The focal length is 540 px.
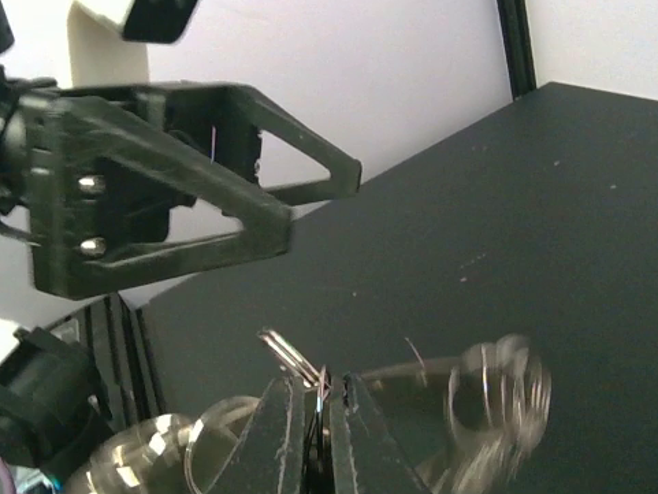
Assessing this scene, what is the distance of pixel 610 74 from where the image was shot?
0.75m

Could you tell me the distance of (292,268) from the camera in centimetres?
66.5

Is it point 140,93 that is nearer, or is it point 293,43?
point 140,93

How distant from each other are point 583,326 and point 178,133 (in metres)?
0.38

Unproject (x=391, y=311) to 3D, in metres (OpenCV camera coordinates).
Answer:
(0.062, 0.064, 0.546)

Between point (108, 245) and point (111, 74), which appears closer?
point (108, 245)

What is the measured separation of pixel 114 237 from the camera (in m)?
0.18

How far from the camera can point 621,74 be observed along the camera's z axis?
0.73m

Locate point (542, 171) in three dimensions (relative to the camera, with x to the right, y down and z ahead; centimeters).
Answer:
(25.8, -9.2, 65.8)

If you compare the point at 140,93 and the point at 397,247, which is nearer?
the point at 140,93

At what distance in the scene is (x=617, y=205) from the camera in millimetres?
565

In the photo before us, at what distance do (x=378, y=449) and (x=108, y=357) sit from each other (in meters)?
0.62

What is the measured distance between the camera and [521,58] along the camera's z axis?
2.827ft

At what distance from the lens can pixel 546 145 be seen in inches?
27.70

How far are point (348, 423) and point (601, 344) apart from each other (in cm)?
42.3

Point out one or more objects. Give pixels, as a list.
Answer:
- blurred ring (491, 415)

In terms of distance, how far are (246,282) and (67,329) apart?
26.1 cm

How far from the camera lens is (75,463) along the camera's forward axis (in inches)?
17.17
